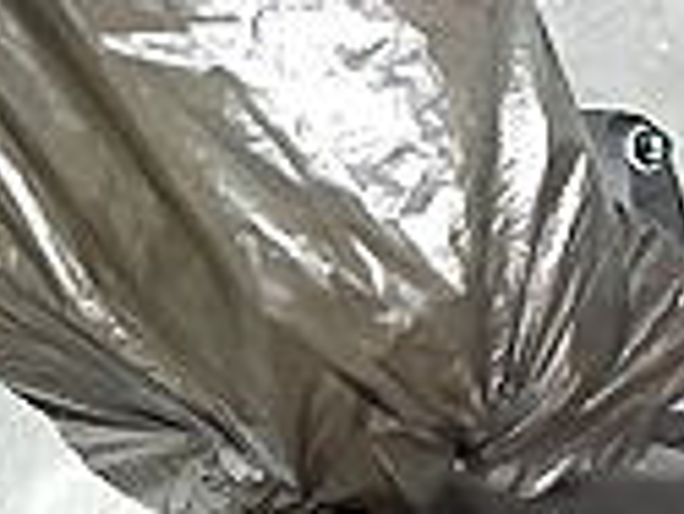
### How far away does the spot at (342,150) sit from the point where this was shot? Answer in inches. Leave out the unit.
5.1

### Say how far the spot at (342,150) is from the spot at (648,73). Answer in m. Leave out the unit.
1.100

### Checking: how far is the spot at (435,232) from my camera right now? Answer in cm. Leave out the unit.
13.0

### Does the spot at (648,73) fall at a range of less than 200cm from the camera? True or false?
True

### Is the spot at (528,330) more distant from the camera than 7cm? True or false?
True

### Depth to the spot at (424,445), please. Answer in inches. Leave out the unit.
5.3

